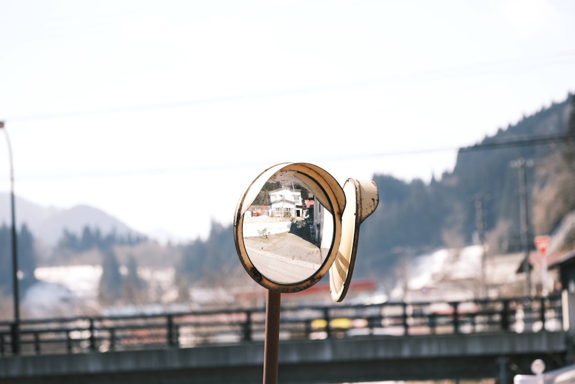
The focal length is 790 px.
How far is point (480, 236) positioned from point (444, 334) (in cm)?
3912

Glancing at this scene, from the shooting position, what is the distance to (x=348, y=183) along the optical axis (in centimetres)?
293

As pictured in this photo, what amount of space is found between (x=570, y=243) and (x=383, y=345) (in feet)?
173

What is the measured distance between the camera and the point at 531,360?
19.2m

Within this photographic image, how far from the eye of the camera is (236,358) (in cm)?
1817

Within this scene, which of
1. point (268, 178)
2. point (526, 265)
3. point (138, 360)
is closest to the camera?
point (268, 178)

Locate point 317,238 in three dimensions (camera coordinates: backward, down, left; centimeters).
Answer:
(-283, 17, -11)

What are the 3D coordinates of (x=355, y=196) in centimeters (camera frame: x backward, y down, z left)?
(-283, 2, -24)

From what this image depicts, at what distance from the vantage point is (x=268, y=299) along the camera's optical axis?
9.94ft

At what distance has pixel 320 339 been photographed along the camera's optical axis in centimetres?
1855

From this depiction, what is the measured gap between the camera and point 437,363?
19.0m

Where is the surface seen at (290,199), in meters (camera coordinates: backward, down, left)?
(-2.84, 0.03, -0.01)

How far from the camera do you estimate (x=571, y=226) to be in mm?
69875

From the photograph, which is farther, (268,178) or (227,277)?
(227,277)

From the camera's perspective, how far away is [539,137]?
869 inches

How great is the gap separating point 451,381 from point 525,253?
8.97 m

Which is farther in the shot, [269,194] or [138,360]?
[138,360]

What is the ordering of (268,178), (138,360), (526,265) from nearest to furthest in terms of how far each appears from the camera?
(268,178) → (138,360) → (526,265)

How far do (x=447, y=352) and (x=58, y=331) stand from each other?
9.65 m

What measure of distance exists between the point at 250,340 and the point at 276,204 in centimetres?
1654

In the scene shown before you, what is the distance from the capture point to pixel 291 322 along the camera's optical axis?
663 inches

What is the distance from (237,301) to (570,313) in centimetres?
4930

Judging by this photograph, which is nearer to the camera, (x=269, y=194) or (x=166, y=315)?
(x=269, y=194)
